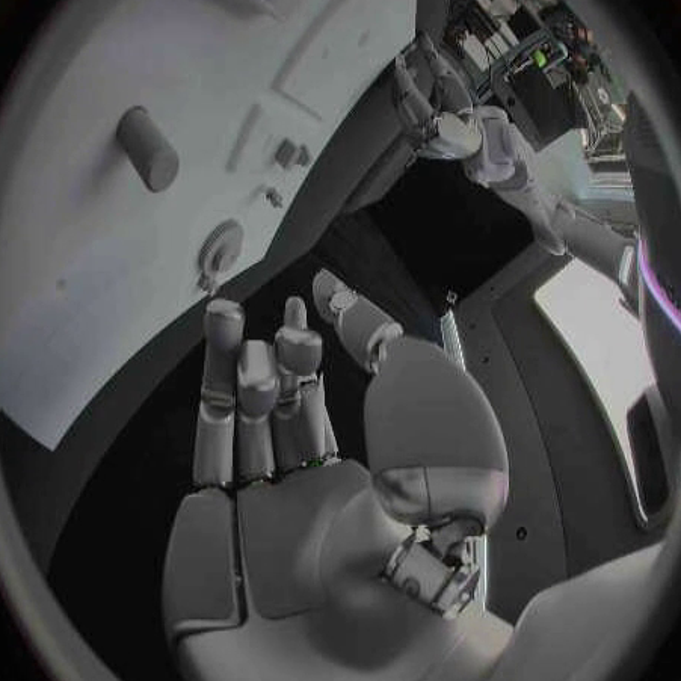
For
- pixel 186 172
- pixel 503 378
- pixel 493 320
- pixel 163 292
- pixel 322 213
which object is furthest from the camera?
pixel 493 320

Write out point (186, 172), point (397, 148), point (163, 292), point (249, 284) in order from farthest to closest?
point (397, 148) → point (249, 284) → point (163, 292) → point (186, 172)

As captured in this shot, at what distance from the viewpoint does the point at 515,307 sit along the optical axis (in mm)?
2059

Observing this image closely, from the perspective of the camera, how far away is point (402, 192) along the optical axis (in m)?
2.588

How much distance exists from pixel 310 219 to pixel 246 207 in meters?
0.290

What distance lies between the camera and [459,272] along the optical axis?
2.827 metres

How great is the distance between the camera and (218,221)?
17.2 centimetres

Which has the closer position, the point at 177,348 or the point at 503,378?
the point at 177,348

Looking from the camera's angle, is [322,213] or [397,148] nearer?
[322,213]

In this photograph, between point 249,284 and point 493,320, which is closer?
point 249,284

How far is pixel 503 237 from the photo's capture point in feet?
7.878

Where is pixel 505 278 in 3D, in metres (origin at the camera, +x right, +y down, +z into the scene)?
(2.485, -0.762, 2.432)

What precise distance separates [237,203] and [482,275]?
3.565m

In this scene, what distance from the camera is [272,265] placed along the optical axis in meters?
0.463

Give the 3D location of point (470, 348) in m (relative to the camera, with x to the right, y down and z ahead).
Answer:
(1.718, 0.074, 2.373)

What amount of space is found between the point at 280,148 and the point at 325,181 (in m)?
0.224

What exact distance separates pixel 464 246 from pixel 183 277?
3.415m

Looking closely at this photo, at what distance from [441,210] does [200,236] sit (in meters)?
3.221

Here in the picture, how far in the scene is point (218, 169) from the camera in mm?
126

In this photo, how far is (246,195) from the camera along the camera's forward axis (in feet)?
0.606

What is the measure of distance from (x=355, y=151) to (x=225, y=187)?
0.322 metres

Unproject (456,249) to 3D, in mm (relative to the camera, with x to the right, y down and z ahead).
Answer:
(1781, -1122, 2715)

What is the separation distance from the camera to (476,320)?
2507mm
